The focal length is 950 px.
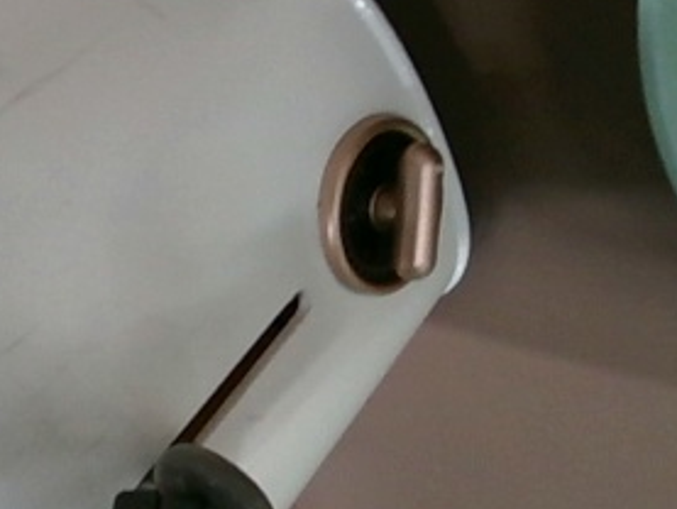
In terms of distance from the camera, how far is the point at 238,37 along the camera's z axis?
18.8 cm

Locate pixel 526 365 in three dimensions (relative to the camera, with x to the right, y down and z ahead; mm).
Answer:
(59, 35, 310)

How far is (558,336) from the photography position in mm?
288

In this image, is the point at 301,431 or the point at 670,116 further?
the point at 301,431

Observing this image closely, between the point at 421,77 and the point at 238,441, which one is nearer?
the point at 238,441

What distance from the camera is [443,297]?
30.8 cm

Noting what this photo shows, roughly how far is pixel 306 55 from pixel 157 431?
0.082 meters

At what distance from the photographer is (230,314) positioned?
0.183 meters

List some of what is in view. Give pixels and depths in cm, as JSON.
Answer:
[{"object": "round bronze knob", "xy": [387, 206], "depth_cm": 20.5}, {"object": "grey toaster button", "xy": [218, 495], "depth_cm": 15.0}]

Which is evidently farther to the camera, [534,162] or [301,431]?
[534,162]

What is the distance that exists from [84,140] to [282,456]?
81 mm

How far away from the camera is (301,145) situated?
0.633 ft

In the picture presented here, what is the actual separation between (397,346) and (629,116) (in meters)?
0.076

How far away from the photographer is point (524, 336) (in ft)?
0.978

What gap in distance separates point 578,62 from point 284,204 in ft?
0.238

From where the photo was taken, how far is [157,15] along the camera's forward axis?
0.186 m

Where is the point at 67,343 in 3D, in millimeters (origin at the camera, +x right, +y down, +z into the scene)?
(-47, 15, 160)

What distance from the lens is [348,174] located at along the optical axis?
0.646 ft
